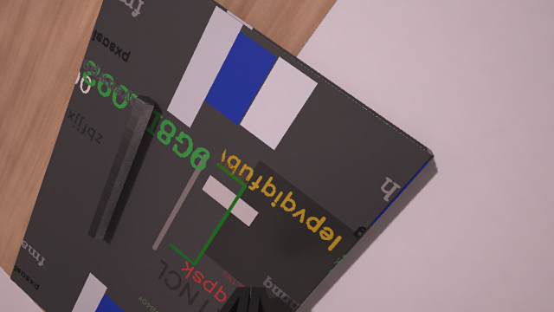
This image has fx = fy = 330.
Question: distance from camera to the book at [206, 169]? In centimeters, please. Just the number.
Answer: 13.2

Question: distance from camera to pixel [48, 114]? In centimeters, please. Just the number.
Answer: 16.6

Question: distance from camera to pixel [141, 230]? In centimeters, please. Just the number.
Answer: 15.0

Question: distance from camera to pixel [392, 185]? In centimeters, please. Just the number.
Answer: 10.9

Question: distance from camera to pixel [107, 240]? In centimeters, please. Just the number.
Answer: 15.9

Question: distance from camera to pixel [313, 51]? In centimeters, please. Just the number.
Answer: 11.7

